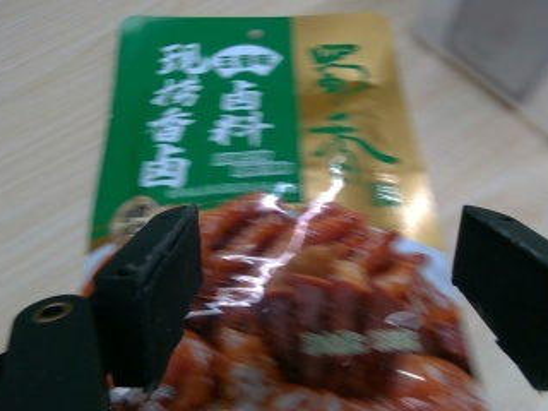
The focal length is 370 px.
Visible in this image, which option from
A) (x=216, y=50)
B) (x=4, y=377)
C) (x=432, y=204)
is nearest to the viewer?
(x=4, y=377)

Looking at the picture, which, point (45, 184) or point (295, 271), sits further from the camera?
point (45, 184)

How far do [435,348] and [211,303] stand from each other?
89 millimetres

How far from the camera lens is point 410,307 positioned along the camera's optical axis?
14.6cm

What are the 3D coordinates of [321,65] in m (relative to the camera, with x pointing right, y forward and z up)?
(0.027, 0.214, 0.081)

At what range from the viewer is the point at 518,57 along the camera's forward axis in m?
0.177

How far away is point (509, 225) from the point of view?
3.11 inches

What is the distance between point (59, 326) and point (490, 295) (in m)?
0.086

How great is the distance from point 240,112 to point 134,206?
0.237 ft

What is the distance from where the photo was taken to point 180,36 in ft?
0.755

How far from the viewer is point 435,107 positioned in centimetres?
20.2

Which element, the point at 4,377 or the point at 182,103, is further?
the point at 182,103

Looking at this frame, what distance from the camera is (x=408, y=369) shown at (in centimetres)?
13.5

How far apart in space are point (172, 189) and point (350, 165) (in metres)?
0.086

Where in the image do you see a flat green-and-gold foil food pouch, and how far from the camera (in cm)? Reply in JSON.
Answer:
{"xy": [276, 213], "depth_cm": 16.7}

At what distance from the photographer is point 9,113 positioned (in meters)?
0.230

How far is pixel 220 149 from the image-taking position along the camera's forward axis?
0.187m

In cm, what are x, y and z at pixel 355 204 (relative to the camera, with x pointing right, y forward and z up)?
(3.7, 16.8, 0.0)
